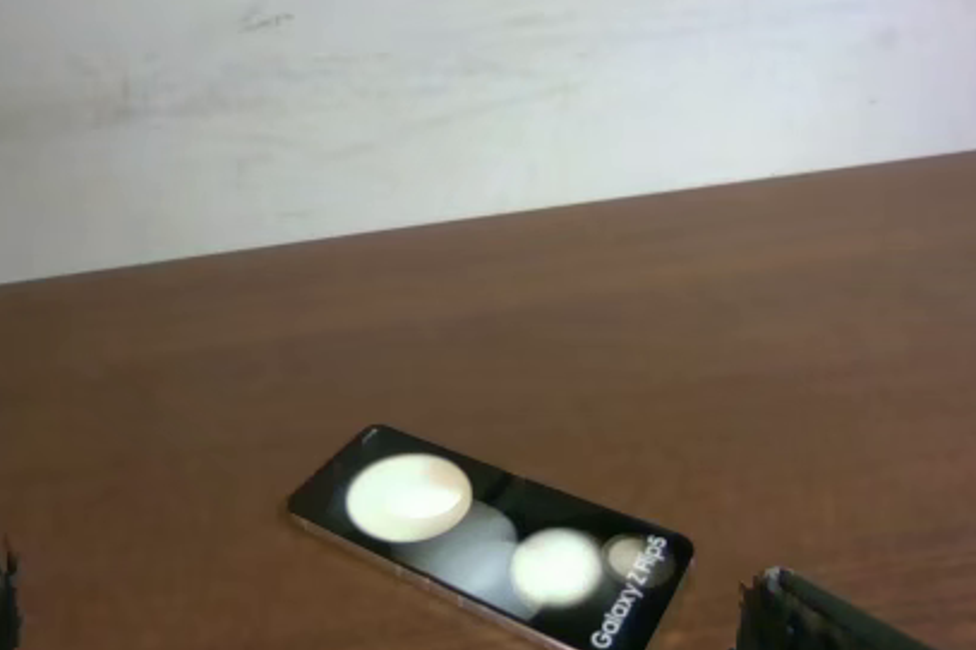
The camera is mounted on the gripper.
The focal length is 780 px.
Q: Is the phone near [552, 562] less than 20 inches from where the fingers end?
A: Yes.
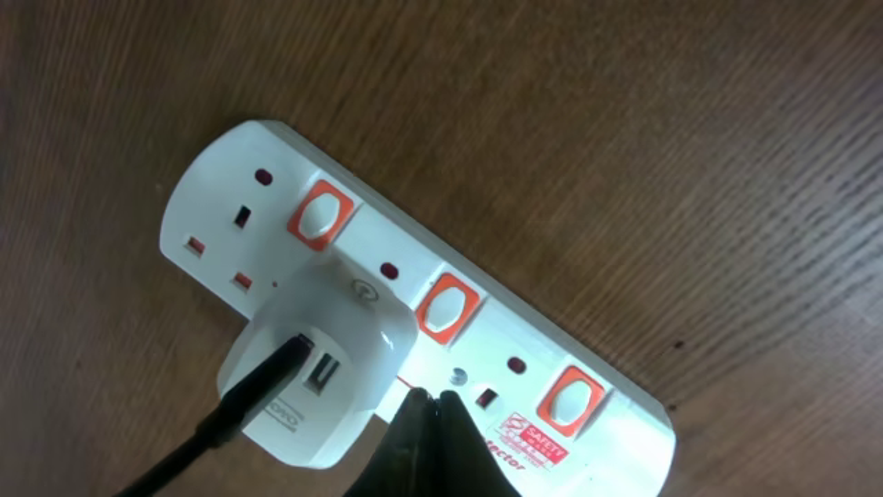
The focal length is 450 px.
Q: Is the white power strip socket less than 9 inches from where the fingers end?
A: Yes.
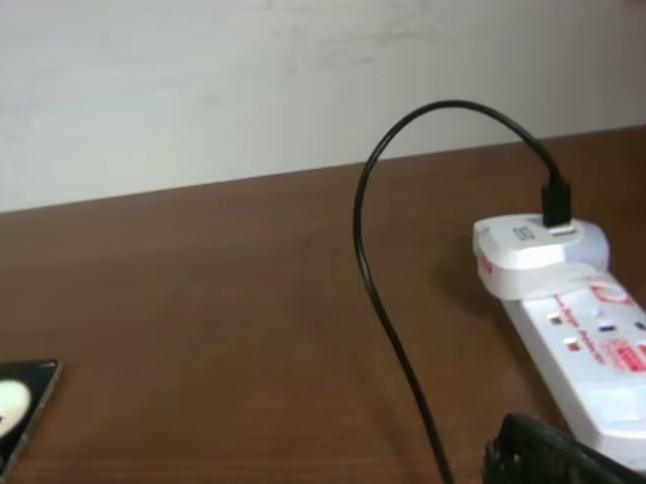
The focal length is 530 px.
Q: Is the white power strip socket near [645, 407] less than 20 inches from where the fingers end?
A: Yes.
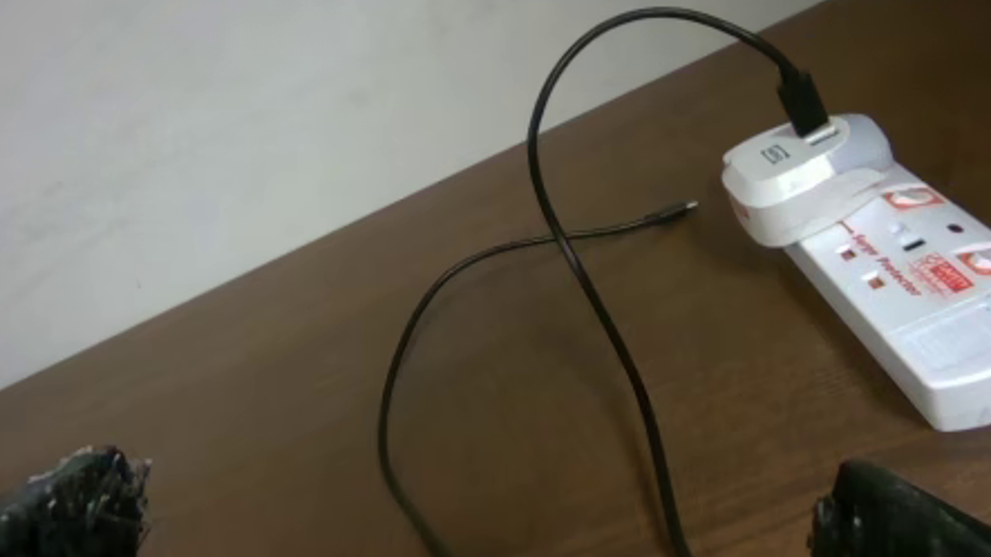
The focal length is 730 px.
Q: Is the white power strip socket near [956, 307] less than 4.9 inches from where the fingers end?
A: No.
